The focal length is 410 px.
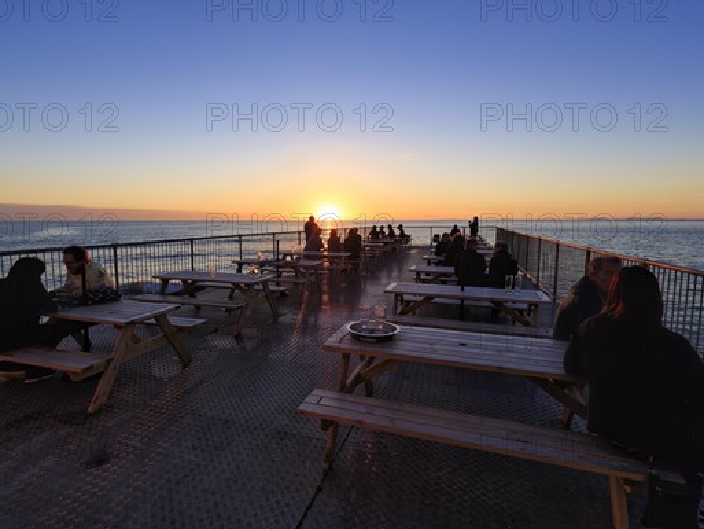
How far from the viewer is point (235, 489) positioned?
91.9 inches

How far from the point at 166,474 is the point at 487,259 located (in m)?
10.8

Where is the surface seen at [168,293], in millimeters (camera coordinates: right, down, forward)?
(-3203, 509, 7005)

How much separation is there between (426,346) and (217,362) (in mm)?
2577

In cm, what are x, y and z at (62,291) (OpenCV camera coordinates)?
(-308, 30, 425)

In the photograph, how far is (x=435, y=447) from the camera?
283cm

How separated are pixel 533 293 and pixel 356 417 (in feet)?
11.3

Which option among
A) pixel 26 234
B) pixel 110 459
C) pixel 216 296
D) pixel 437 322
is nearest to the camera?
pixel 110 459

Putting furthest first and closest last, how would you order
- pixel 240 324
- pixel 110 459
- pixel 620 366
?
pixel 240 324, pixel 110 459, pixel 620 366

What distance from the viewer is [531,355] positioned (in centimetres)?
279

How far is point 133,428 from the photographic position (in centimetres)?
300

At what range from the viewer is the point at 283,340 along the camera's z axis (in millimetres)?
5258

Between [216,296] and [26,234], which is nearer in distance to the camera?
[216,296]

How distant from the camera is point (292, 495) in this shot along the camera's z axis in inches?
90.9

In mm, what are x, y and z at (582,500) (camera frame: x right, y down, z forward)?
(1293, 1329, 2328)

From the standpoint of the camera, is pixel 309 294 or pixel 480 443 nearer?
pixel 480 443

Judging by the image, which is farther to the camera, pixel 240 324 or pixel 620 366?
pixel 240 324

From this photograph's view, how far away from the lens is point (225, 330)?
570 cm

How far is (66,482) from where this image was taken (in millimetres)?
2375

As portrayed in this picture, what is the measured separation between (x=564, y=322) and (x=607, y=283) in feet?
1.53

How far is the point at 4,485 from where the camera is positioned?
2336 millimetres

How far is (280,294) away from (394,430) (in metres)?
5.80

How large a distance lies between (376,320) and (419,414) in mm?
954
